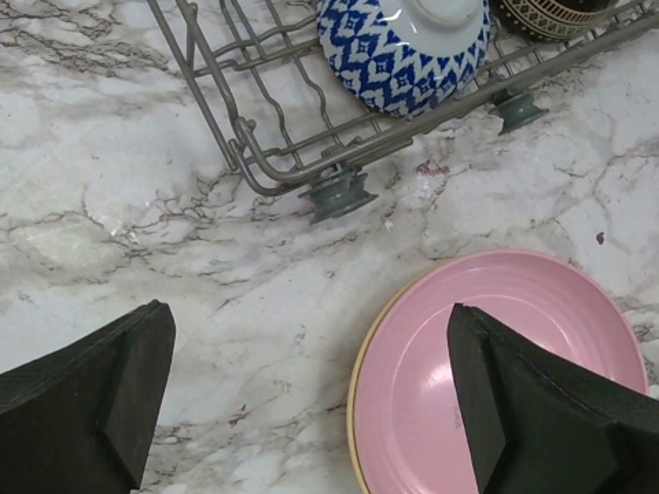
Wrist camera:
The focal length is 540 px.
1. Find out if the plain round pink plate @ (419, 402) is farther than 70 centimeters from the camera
No
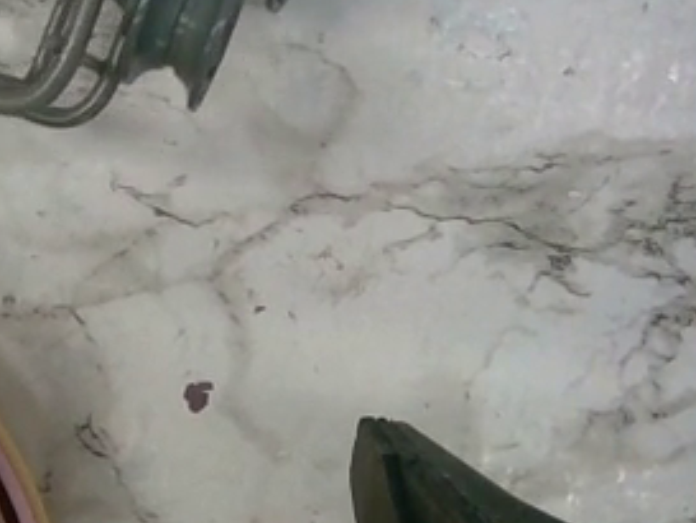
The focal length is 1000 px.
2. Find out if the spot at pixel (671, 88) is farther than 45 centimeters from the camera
No
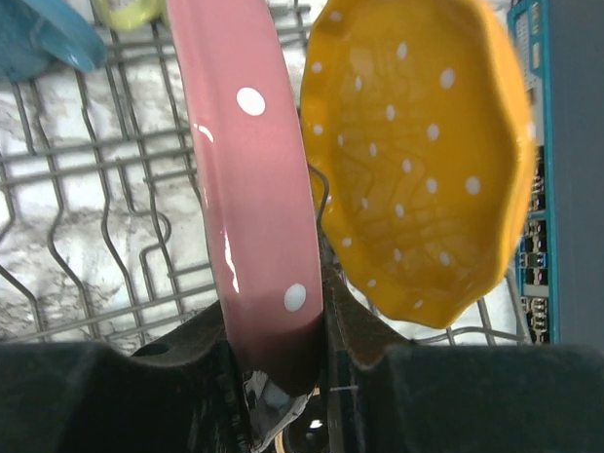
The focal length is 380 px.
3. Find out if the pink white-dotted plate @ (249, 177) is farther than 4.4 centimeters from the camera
Yes
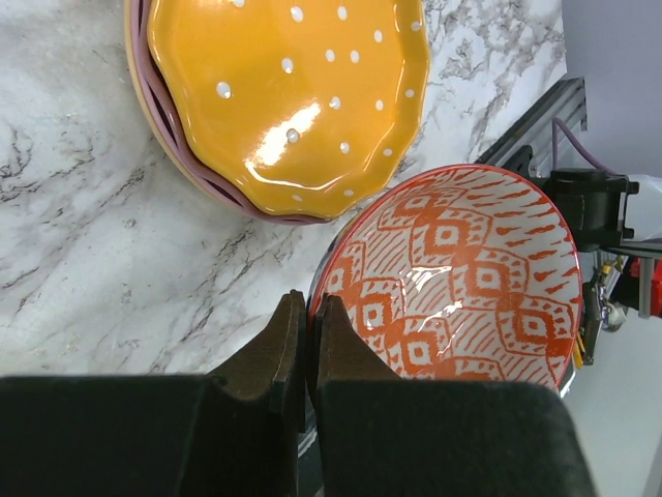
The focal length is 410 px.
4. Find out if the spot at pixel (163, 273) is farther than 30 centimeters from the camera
No
